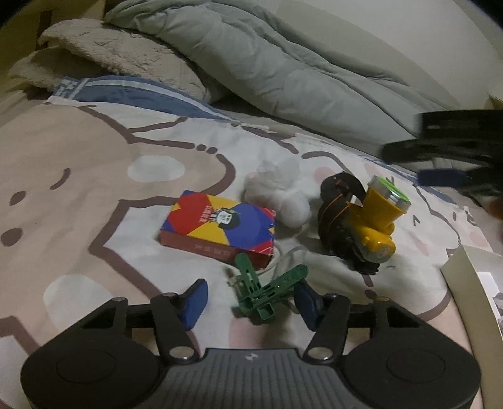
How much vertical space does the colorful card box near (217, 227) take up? About 1.6 centimeters.
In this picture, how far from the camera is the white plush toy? About 22.9 centimeters.
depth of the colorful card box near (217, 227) About 18.8 centimeters.
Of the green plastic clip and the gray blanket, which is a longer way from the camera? The gray blanket.
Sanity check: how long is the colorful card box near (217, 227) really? About 9.1 centimeters.
